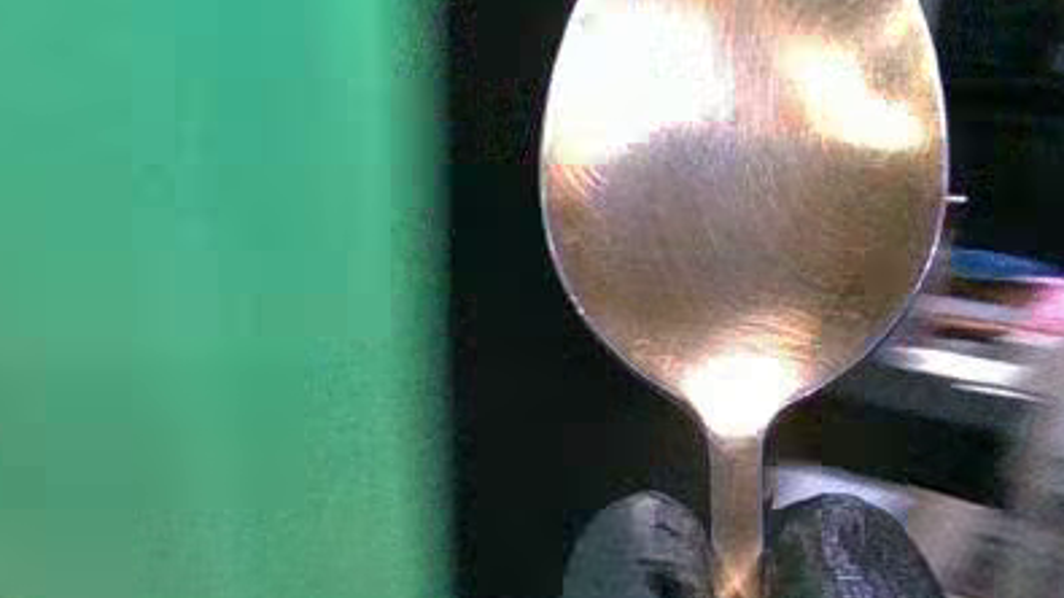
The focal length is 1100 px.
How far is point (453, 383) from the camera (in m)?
0.23
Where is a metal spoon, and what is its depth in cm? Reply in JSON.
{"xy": [744, 184], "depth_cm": 11.7}
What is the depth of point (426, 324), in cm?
21.8
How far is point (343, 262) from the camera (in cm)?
22.1
